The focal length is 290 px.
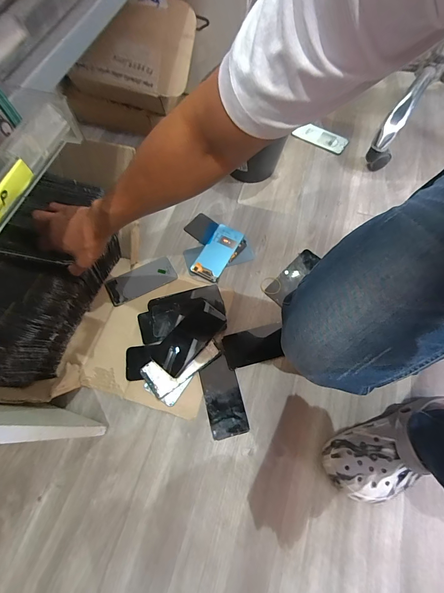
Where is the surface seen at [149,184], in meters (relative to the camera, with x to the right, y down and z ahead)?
(-0.092, -0.141, 0.373)

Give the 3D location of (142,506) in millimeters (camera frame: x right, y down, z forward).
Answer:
(-134, 354, 497)

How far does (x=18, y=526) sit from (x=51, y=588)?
0.108 meters

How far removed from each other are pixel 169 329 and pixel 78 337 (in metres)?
0.190

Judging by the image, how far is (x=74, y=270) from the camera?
1.698 ft

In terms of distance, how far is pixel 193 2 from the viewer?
70.0cm

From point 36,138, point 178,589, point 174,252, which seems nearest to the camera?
point 36,138

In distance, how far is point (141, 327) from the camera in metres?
0.620

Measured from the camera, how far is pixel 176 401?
568mm

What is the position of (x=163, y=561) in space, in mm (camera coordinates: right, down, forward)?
(-91, 414, 461)

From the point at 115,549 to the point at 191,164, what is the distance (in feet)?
1.903

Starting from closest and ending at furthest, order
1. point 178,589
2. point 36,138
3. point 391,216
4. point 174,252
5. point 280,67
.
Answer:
point 280,67 → point 36,138 → point 391,216 → point 178,589 → point 174,252

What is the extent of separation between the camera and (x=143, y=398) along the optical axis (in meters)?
0.571

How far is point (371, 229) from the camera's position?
0.363 m

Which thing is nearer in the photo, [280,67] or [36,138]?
[280,67]

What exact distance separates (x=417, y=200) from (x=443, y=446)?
12.55 inches

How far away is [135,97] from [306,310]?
2.443 ft

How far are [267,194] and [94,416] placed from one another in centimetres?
66.2

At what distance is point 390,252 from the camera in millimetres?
328

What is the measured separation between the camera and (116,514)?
0.490m

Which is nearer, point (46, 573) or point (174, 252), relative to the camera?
point (46, 573)

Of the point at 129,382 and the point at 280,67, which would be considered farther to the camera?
the point at 129,382

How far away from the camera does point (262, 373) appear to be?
59.8 cm
